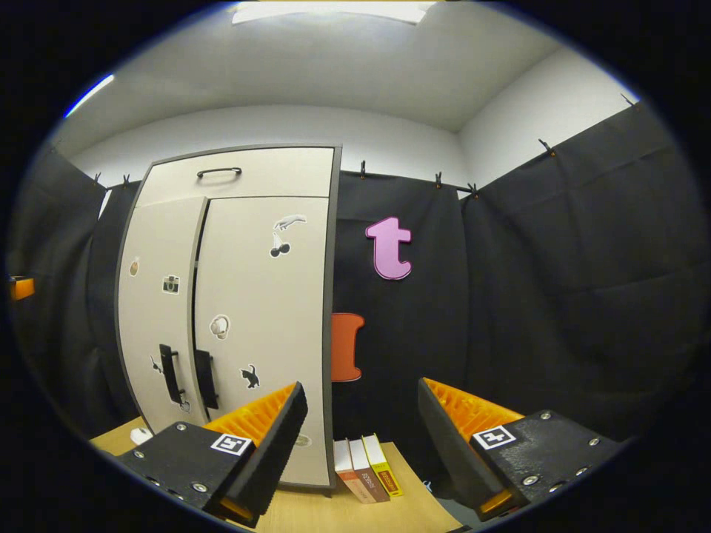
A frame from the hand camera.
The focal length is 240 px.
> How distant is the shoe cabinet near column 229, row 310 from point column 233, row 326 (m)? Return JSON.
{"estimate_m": 0.035}
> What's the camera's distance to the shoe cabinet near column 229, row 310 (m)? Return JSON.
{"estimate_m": 0.377}
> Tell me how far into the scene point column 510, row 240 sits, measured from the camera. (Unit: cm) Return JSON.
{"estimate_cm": 81.5}
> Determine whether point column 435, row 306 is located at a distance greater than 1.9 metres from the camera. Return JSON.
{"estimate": false}
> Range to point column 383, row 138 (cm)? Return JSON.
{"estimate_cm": 155.4}
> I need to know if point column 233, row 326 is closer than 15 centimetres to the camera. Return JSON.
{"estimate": false}
